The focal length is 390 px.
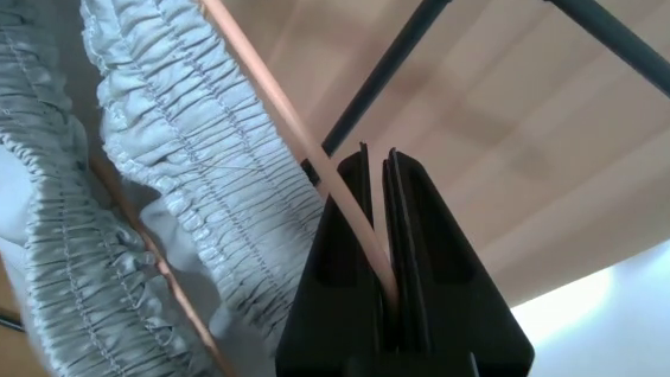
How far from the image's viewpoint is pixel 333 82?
72.9 centimetres

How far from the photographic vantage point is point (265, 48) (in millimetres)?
712

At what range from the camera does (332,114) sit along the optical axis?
789mm

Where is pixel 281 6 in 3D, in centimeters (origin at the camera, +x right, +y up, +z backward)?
(-8.8, 30.5, -63.6)

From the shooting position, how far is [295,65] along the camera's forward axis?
0.73m

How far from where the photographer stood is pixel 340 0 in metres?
0.62

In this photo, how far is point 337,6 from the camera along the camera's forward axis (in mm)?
624

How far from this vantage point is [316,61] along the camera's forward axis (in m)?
0.70

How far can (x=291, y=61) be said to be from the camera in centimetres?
72.1

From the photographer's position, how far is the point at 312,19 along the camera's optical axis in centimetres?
64.7
